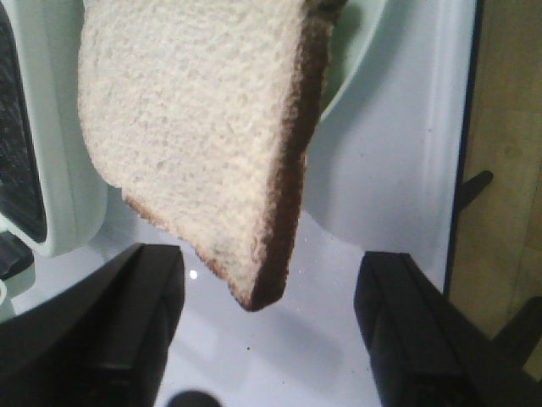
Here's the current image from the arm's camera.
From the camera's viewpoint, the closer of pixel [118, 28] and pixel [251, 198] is pixel [251, 198].
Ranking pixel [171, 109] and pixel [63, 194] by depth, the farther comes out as pixel [63, 194].
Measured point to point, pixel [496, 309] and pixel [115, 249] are 0.942m apart.
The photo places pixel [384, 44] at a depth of 0.139m.
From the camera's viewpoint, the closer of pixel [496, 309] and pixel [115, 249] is pixel [115, 249].
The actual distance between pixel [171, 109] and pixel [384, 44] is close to 0.086m.
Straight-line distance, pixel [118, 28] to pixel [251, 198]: 0.107m.
